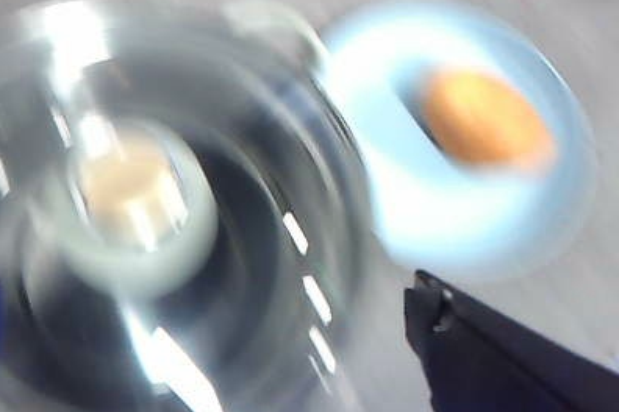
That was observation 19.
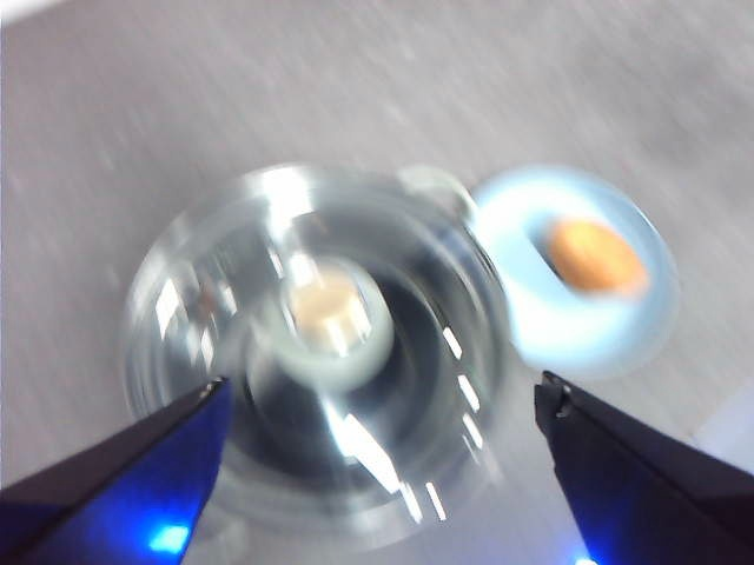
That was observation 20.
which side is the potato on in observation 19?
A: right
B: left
A
